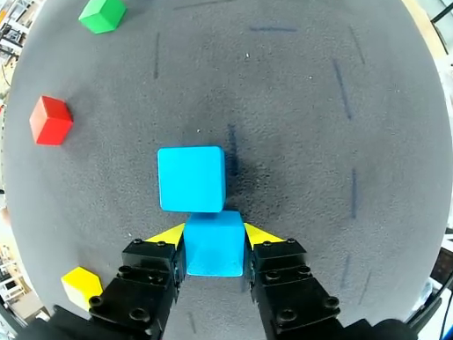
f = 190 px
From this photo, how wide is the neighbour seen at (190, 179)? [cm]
About 3.1 centimeters across.
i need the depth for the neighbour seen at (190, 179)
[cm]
Roughly 8.3 centimeters from the viewpoint.
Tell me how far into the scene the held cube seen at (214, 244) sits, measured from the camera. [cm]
It's about 8.4 centimeters away.
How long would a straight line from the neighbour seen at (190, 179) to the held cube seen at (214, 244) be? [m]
About 0.034 meters, straight-line.
